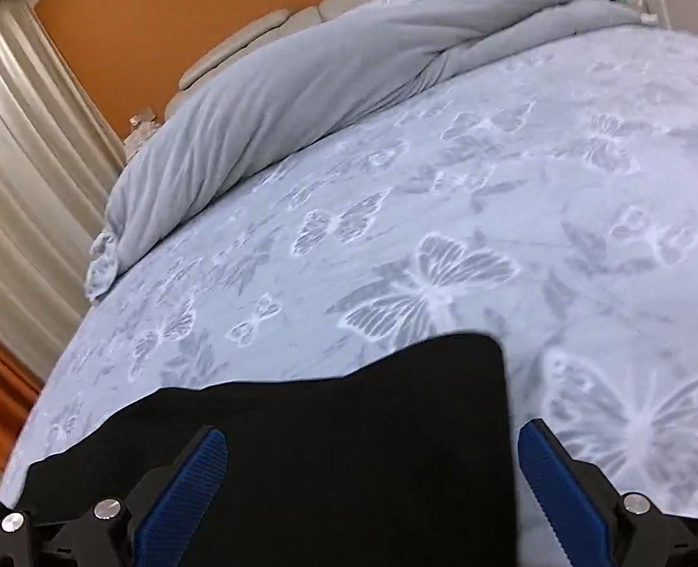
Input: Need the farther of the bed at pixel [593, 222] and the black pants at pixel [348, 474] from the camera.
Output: The bed
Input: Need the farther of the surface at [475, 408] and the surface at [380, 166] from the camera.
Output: The surface at [380, 166]
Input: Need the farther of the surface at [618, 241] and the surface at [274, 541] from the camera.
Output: The surface at [618, 241]
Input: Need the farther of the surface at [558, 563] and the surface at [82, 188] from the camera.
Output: The surface at [82, 188]
